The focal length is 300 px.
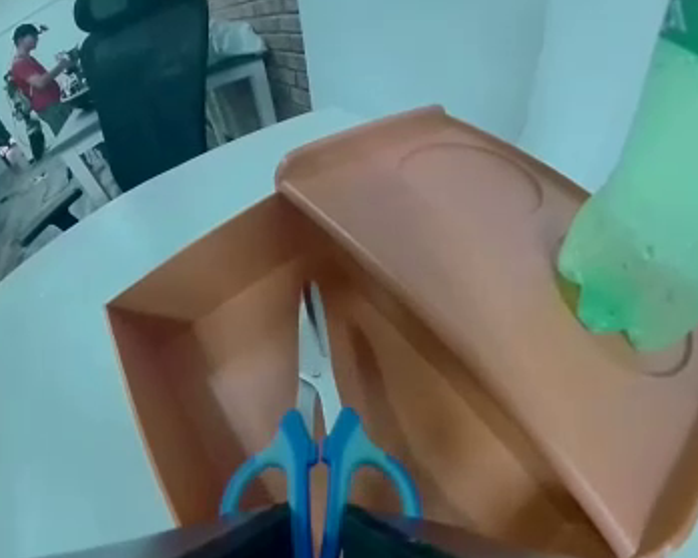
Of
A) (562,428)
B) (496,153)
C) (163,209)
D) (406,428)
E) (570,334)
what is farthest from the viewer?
(163,209)

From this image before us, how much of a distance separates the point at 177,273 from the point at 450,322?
5.85 inches

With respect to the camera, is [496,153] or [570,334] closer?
[570,334]

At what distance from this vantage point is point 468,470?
0.12 metres

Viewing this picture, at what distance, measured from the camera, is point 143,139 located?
710mm

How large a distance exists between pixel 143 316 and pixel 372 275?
0.14 meters

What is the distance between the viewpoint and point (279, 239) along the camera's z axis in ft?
0.64

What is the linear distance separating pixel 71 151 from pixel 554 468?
1293mm

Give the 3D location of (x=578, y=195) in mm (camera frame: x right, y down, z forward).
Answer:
(130, -54, 159)

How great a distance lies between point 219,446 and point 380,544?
106mm

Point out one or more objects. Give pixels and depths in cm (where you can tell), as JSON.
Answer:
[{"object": "orange box", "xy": [179, 376], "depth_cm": 16.3}, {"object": "scissors", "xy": [319, 456]}, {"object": "lid", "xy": [480, 255], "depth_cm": 13.0}]

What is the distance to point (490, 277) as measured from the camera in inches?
4.81

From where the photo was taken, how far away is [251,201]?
0.949 feet

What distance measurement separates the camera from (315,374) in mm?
123

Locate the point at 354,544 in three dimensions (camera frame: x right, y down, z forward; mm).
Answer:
(4, 89, 77)

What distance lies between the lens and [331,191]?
0.17 metres

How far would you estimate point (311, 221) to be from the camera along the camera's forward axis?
16.4 centimetres
